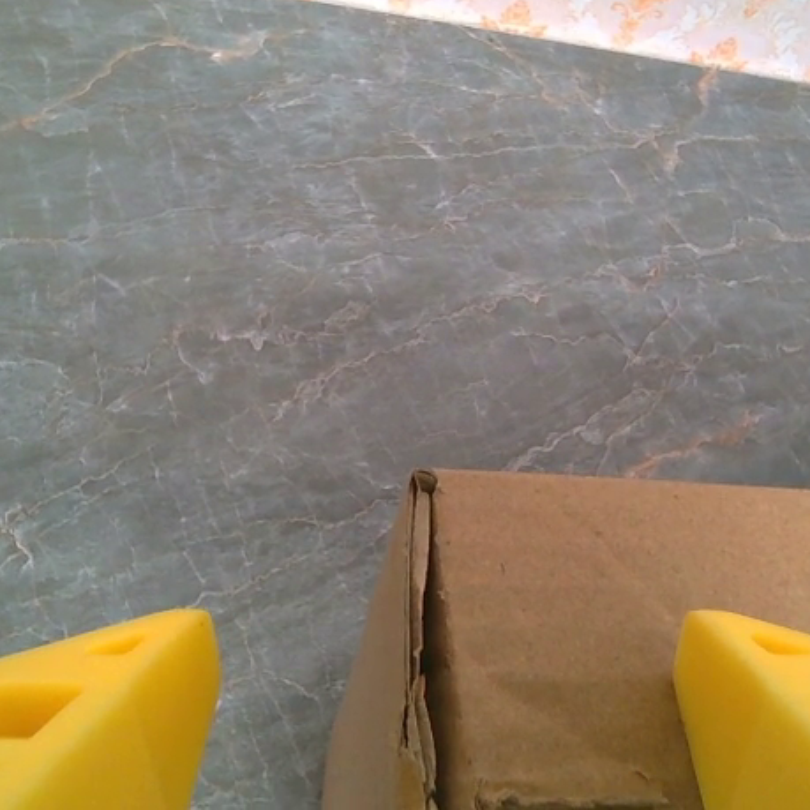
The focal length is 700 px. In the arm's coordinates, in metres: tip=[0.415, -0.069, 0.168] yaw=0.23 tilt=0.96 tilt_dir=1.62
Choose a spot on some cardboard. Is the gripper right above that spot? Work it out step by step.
Cardboard: at (509, 687)
Spot straight below the gripper: (437, 649)
Error right in the picture ≈ 0.009 m
Error up in the picture ≈ -0.005 m
Picture right, in the arm's axes = (cos(yaw), sin(yaw)) = (cos(0.23), sin(0.23)) = (0.974, 0.228)
Picture up, in the arm's axes = (-sin(yaw), cos(yaw)) = (-0.228, 0.974)
Move = error right × picture right + error up × picture up = 0.009 × (0.974, 0.228) + (-0.005) × (-0.228, 0.974) = (0.010, -0.003) m
New position = tip + move = (0.415, -0.069) + (0.010, -0.003) = (0.425, -0.072) m
Length of the move = √(0.010² + (-0.003)²) = 0.010 m
Lined up (within 0.02 m)? 0.010 < 0.02, so yes
